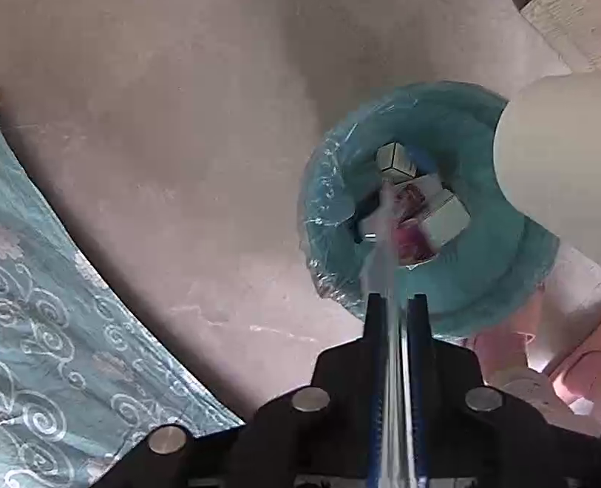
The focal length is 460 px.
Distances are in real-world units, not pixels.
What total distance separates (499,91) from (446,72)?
0.285 ft

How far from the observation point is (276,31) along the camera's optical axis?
2.092 feet

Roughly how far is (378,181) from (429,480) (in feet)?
1.774

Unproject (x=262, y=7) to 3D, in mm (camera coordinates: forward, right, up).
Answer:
(634, -72, 357)

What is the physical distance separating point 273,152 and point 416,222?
23.7 cm

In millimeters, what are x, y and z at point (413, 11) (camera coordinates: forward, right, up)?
(608, 159, 351)

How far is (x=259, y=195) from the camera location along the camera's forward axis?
2.233 feet

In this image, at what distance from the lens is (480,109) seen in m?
0.389

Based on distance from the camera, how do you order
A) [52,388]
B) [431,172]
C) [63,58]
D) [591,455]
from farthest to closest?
[63,58]
[431,172]
[52,388]
[591,455]

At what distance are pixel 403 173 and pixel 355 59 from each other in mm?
191

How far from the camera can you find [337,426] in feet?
0.258

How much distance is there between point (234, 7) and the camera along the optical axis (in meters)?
0.638

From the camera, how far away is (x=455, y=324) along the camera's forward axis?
423 millimetres

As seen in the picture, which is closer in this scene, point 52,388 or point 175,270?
point 52,388

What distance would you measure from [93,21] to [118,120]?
7.52 inches

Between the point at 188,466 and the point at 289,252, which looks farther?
the point at 289,252

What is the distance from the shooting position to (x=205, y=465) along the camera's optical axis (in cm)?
7.2

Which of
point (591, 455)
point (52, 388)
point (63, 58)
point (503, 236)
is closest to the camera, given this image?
point (591, 455)

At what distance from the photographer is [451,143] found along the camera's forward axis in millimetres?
536

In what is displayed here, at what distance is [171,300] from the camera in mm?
722

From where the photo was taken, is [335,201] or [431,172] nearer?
[335,201]

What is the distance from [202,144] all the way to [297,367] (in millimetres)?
378

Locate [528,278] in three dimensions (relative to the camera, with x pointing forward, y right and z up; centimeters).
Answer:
(40.2, 21.9, -3.6)
